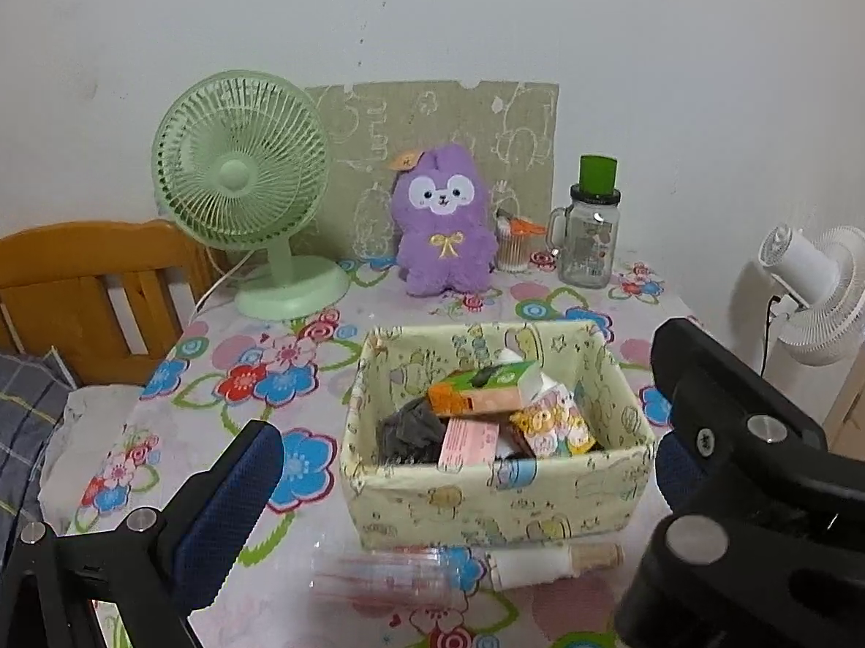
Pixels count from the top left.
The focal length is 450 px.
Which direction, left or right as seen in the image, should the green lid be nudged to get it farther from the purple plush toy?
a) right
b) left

a) right

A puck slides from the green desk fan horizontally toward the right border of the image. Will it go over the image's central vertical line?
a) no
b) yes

b) yes

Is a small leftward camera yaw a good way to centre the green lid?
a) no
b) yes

a) no

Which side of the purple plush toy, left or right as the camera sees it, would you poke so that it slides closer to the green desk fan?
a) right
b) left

a) right

